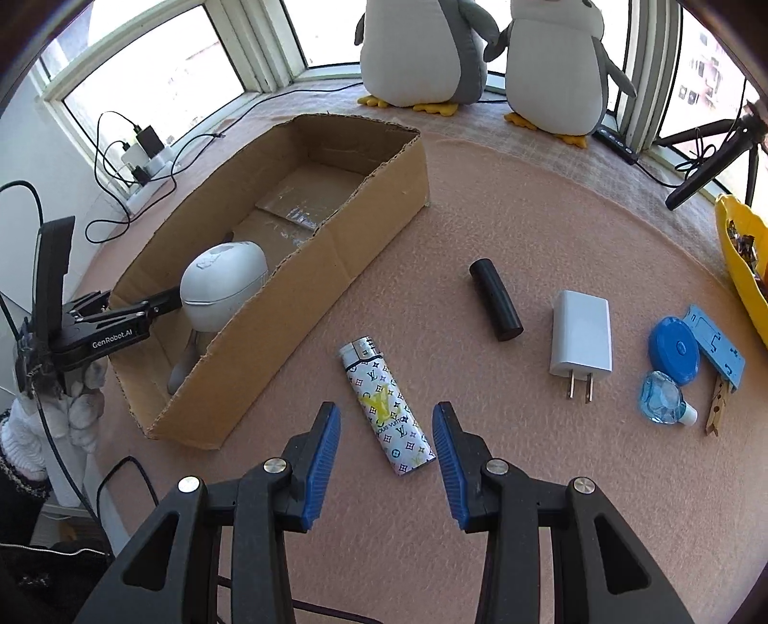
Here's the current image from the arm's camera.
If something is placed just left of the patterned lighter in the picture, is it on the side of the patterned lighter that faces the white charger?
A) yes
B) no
B
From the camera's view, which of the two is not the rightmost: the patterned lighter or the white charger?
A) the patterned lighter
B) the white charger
A
